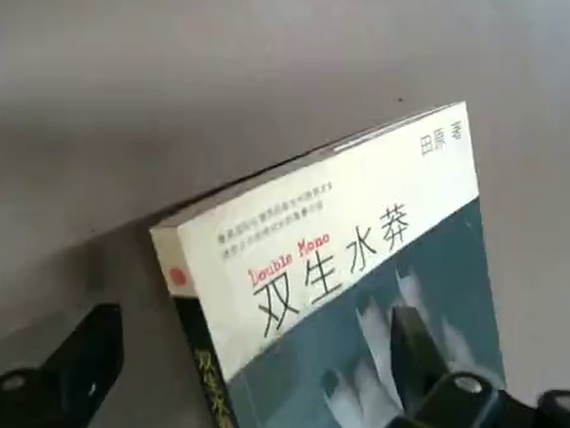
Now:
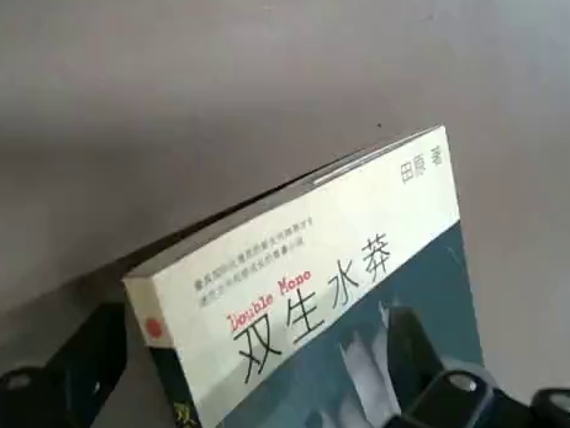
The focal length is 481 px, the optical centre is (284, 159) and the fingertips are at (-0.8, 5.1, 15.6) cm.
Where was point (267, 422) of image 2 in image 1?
[284, 376]
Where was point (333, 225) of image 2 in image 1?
[352, 191]
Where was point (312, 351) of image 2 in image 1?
[329, 312]
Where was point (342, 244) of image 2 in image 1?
[360, 211]
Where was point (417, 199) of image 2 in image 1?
[436, 171]
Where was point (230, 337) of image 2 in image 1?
[250, 291]
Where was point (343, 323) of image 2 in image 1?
[360, 288]
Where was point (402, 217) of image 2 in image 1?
[421, 188]
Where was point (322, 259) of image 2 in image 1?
[341, 224]
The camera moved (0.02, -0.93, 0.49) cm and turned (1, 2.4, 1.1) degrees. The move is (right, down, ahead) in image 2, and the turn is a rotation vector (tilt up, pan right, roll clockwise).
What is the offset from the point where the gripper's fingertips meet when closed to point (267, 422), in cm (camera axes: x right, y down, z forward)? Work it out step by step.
Match in image 1: (284, 376)
Lens distortion: small
Without the rotation = (284, 376) rotated by (-1, -2.4, -1.1) degrees = (268, 386)
Disparity in y = 386 - 422 = -36 px
Pixels from centre = 386 - 159 = 227 px
Depth = (focal length * move down - pixels from centre * move ahead) / disparity = (481 * (-0.93) - 227 * 0.49) / (-36) = (-447.33 - 111.23) / (-36) = -558.56 / (-36) = 15.5 cm
Right of the camera = (x - centre x) * depth / focal length = (267 - 284) * 15.5 / 481 = -0.5 cm
Down from the camera = (y - centre y) * depth / focal length = (422 - 159) * 15.5 / 481 = 8.5 cm
Offset = (right, down, depth) - fingertips = (-0.5, 8.5, 15.5) - (-0.8, 5.1, 15.6) = (0.3, 3.4, -0.1) cm
If I closed now, would that point be between the fingertips? no
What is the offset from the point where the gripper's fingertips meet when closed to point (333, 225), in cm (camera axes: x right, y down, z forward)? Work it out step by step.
Match in image 1: (352, 191)
Lens distortion: small
Without the rotation = (352, 191) rotated by (-1, -2.4, -1.1) degrees = (332, 198)
Disparity in y = 198 - 225 = -27 px
Pixels from centre = 198 - 159 = 39 px
Depth = (focal length * move down - pixels from centre * move ahead) / disparity = (481 * (-0.93) - 39 * 0.49) / (-27) = (-447.33 - 19.11) / (-27) = -466.44 / (-27) = 17.3 cm
Right of the camera = (x - centre x) * depth / focal length = (333 - 284) * 17.3 / 481 = 1.8 cm
Down from the camera = (y - centre y) * depth / focal length = (225 - 159) * 17.3 / 481 = 2.4 cm
Offset = (right, down, depth) - fingertips = (1.8, 2.4, 17.3) - (-0.8, 5.1, 15.6) = (2.6, -2.7, 1.7) cm
If I closed now, would that point be between the fingertips? no
